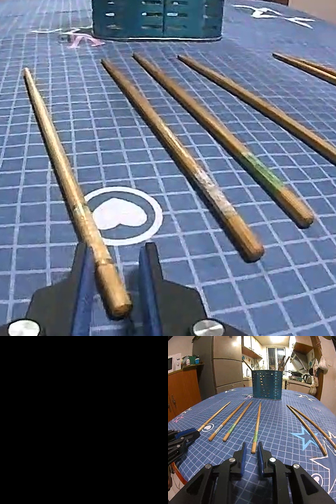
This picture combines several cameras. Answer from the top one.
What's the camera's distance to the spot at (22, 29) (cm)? It's about 41.8 cm away.
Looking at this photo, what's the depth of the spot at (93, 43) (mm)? About 364 mm from the camera.
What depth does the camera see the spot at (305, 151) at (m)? 0.211 m or so.
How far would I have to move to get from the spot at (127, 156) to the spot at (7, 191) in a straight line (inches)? Approximately 2.5 in.
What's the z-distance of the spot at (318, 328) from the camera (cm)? About 11.3 cm from the camera.
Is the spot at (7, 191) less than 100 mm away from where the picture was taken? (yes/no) no
